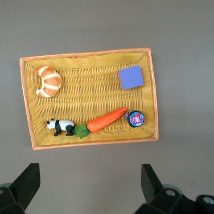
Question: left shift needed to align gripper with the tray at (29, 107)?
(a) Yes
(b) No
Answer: (a) Yes

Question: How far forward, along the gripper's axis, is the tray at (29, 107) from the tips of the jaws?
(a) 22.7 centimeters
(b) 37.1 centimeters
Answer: (b) 37.1 centimeters

